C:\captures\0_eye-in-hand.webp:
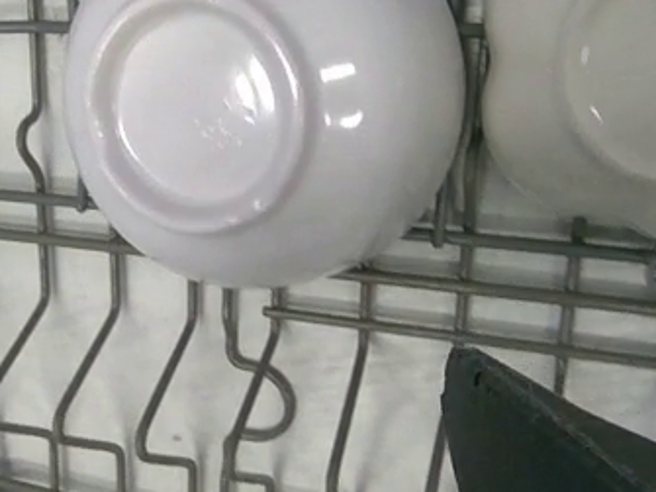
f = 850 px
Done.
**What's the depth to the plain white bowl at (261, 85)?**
Roughly 0.192 metres.

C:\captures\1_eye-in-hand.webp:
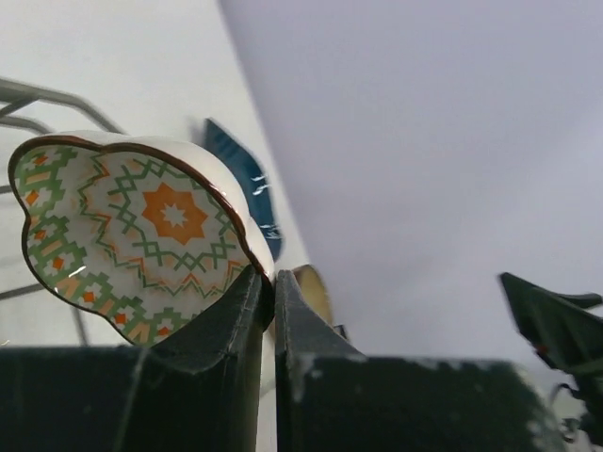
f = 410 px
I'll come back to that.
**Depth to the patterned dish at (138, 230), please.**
Roughly 0.166 metres.

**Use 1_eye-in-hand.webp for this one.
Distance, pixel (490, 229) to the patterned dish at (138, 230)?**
Roughly 0.744 metres.

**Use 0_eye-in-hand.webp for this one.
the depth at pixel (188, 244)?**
Roughly 0.213 metres.

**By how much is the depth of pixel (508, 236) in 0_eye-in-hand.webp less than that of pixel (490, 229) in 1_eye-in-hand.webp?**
0.530 metres.

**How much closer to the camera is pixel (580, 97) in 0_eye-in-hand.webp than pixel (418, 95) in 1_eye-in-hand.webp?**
0.542 metres.

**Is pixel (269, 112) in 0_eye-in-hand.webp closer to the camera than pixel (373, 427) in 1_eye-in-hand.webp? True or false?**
False.

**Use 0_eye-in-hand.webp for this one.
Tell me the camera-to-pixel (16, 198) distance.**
Roughly 0.282 metres.

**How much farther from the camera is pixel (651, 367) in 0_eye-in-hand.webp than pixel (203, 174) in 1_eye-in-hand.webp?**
0.114 metres.

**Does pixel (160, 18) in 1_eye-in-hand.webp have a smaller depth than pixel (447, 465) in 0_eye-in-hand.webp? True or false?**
False.

